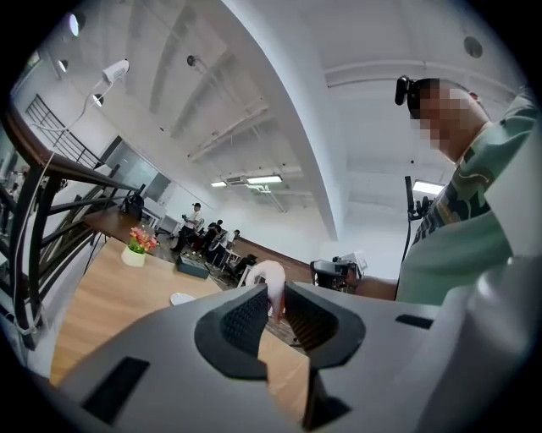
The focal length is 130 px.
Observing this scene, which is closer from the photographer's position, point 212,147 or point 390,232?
point 390,232

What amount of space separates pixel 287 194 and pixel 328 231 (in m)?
1.887

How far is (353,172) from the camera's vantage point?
2205 millimetres

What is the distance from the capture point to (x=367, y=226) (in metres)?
2.769

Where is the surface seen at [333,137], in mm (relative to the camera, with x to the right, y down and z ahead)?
(842, -1164, 1531)

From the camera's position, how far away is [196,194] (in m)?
5.506

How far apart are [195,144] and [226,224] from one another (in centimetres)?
365.5

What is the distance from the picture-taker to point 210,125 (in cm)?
293.6

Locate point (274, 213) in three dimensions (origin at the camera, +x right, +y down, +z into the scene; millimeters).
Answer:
(35, -202, 4602)

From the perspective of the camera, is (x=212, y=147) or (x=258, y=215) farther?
(x=258, y=215)

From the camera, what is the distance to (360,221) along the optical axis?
9.546 feet

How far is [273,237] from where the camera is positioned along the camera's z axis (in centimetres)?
413.6

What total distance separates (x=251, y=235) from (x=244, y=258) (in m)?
1.499

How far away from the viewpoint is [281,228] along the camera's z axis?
4.134m

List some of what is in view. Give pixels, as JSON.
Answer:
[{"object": "pale pink shrimp", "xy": [269, 275]}]

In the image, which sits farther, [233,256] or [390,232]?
[233,256]

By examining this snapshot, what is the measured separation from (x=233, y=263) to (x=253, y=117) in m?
3.724

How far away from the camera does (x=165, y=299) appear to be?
1.325ft
